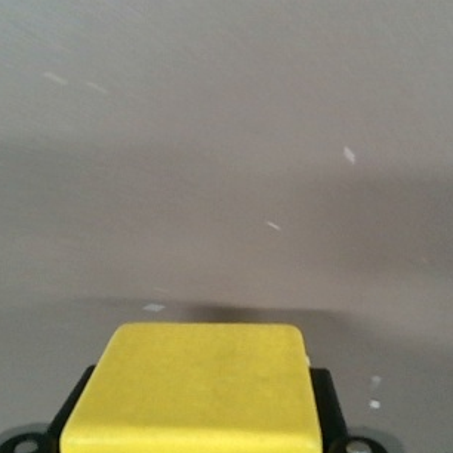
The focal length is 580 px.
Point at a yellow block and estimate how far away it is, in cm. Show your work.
Location: (191, 437)
Edge pixels: (62, 433), (319, 433)
Size in the image = 319 - 62 = 257 px
True size ≈ 4.9 cm
Depth = focal length · true size / size in the image = 580 · 4.9 / 257 = 11.1 cm
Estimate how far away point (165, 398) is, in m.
0.117
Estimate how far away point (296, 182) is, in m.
0.171
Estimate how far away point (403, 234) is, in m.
0.171
